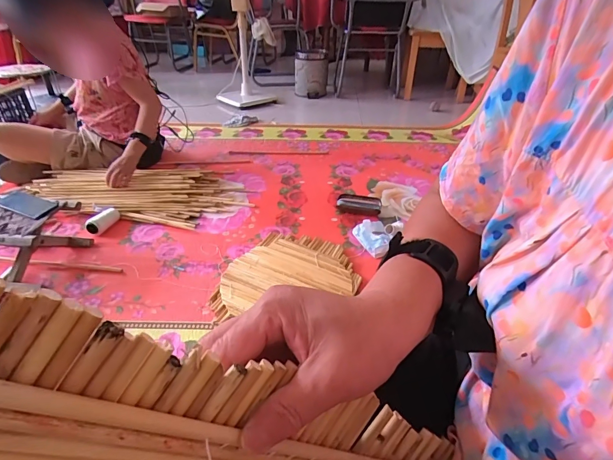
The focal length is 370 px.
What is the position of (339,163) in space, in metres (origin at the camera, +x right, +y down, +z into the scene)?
(0.141, -0.291, 1.619)

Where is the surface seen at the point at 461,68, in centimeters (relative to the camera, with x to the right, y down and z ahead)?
(104.0, -108.1, 251.2)

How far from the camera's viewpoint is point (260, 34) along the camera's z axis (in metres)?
2.397

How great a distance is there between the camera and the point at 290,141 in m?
1.820

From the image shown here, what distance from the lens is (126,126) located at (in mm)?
1385

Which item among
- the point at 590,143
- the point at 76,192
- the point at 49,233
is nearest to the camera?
the point at 590,143

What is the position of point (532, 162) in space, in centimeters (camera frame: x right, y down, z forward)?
(14.5, -4.4, 24.1)

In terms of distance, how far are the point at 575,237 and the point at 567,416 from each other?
95 mm

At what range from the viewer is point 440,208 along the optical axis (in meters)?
0.346

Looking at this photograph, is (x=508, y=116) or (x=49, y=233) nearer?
(x=508, y=116)

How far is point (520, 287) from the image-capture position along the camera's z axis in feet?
0.751

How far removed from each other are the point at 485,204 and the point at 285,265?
76.0 centimetres

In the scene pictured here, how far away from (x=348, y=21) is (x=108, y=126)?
1794 mm

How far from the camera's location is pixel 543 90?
9.08 inches

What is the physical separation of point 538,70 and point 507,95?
0.025 meters

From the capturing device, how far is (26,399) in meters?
0.125

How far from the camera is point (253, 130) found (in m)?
1.902

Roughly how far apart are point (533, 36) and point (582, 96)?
55 millimetres

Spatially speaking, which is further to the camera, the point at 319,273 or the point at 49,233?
the point at 49,233

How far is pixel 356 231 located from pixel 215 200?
0.513m

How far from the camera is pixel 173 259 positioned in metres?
1.060

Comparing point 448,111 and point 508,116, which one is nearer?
point 508,116

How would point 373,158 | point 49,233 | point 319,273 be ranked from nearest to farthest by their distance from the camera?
point 319,273 → point 49,233 → point 373,158
